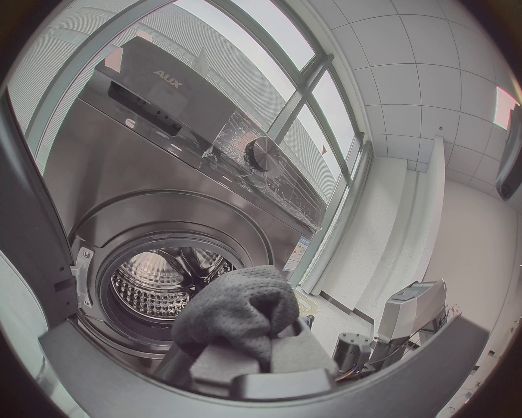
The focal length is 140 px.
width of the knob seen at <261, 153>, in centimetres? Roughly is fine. approx. 6 centimetres
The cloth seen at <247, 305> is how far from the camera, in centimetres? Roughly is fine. approx. 8 centimetres
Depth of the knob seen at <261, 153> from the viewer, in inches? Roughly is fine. approx. 9 inches
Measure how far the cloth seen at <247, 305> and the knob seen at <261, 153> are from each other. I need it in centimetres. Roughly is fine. approx. 21 centimetres
